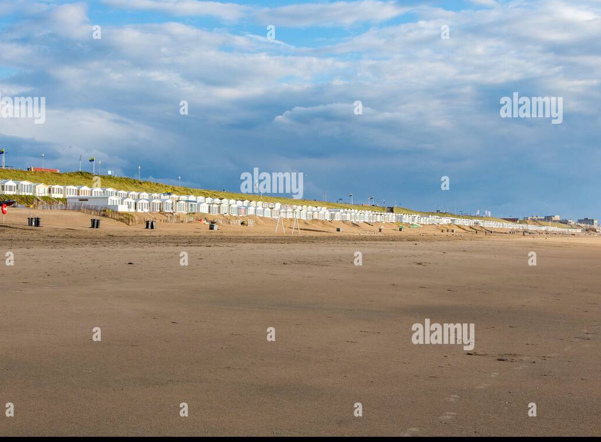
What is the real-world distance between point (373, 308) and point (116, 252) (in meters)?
16.1

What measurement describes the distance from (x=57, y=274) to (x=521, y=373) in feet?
42.4

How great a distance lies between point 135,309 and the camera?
10.5 meters

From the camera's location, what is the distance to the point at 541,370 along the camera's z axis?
7076 millimetres

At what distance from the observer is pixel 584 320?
35.8 ft

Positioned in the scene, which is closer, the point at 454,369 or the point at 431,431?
the point at 431,431

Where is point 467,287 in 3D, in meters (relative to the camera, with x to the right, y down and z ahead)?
(4.66, 1.87, 16.10)

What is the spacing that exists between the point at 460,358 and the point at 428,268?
47.9 feet

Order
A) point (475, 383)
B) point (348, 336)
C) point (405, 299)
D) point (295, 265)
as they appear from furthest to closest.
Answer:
point (295, 265) > point (405, 299) > point (348, 336) > point (475, 383)

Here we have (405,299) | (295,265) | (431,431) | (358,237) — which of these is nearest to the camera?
(431,431)

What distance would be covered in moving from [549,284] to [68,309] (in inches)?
540

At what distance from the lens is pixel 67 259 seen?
2023cm

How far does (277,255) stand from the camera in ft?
87.4

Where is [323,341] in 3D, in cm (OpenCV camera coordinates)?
(33, 179, 848)

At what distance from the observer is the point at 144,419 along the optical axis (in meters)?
4.94

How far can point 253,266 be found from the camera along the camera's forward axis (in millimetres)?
20253

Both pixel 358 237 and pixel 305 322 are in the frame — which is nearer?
pixel 305 322

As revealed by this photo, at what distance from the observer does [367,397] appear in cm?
581

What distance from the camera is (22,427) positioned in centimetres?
463

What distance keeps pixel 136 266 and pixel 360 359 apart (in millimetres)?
12929

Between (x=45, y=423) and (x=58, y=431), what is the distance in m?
0.23
